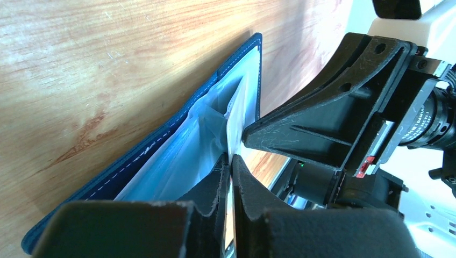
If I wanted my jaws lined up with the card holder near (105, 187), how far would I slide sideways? Approximately 2.1 in left.
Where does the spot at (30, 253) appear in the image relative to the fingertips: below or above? The spot at (30, 253) appears below the fingertips in the image.
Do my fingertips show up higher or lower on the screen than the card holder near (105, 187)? In the photo, the fingertips appear higher than the card holder near (105, 187).
